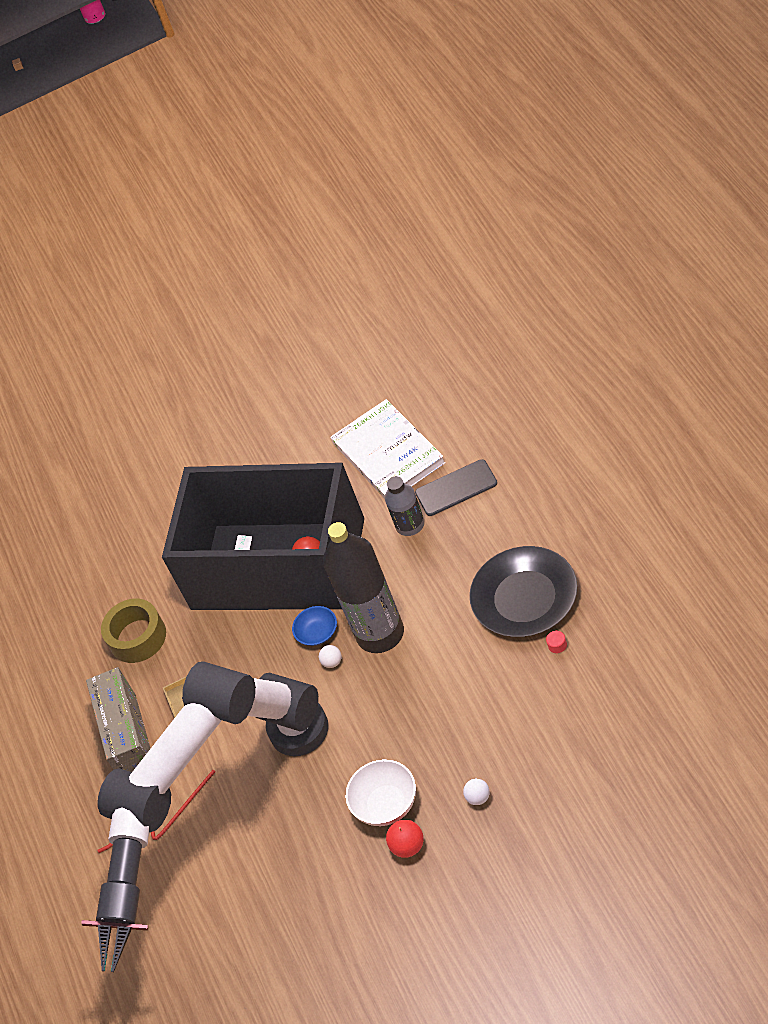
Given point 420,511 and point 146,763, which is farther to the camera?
point 420,511

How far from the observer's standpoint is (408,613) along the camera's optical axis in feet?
11.07

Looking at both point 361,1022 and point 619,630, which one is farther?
point 619,630

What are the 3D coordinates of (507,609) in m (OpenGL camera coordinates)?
(0.215, -0.170, -3.327)

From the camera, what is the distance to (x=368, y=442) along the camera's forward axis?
3602 millimetres

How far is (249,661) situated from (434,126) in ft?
4.47

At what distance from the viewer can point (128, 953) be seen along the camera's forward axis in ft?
10.17

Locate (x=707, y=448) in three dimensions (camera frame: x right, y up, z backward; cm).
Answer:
(58.3, 11.5, -344.1)

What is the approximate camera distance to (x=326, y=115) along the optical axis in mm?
4221

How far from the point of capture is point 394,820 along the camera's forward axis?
121.68 inches

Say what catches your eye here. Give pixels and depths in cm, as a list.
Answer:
- ball (476, 791): 308.6 cm

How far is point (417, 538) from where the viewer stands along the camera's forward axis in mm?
3468

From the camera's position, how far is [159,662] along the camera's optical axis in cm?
343.4

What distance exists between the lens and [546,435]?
354.3 cm

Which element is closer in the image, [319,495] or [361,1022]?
[361,1022]

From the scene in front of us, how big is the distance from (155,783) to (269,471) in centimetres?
68.3

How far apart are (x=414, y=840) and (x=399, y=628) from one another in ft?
1.39

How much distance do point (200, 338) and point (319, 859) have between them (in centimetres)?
123.5
